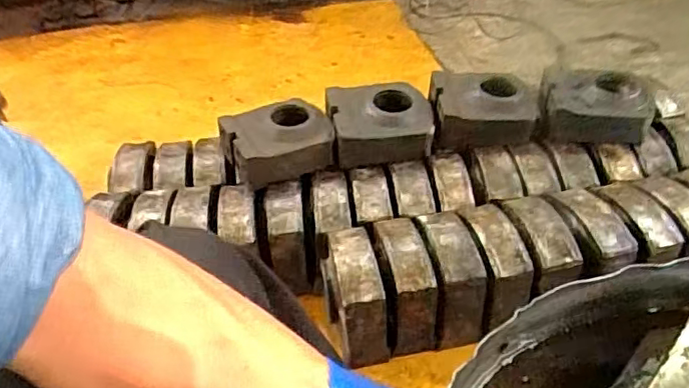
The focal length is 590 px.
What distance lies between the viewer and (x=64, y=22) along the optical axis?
2417 mm

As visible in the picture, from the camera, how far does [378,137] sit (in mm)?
1048

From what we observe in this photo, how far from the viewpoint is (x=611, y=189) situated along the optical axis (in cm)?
100.2

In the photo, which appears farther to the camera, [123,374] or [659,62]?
[659,62]

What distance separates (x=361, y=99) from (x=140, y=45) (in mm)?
1232

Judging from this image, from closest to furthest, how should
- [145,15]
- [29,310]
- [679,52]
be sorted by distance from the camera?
[29,310], [679,52], [145,15]

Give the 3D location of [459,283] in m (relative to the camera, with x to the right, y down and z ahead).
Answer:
(0.171, 0.134, 0.874)

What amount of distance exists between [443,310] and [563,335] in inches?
14.02

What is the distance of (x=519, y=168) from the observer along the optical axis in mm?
1051

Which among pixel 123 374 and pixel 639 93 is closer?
pixel 123 374

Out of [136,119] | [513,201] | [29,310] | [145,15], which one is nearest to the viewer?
[29,310]

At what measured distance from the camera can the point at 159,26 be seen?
2.108 meters

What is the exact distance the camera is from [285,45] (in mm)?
1899

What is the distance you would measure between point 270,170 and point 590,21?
1.453m

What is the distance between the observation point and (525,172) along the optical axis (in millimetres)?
1050

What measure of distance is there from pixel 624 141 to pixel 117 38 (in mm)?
1692

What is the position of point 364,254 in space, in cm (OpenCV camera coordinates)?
(2.9, 9.1, 88.2)

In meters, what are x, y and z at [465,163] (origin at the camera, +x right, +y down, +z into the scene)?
(0.220, -0.056, 1.068)

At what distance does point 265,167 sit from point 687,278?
2.239 ft

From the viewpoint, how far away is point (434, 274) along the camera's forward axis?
87.6cm

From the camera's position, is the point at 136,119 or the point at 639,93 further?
the point at 136,119

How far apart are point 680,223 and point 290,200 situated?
65.1 centimetres

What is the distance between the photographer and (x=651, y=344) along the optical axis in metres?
0.492
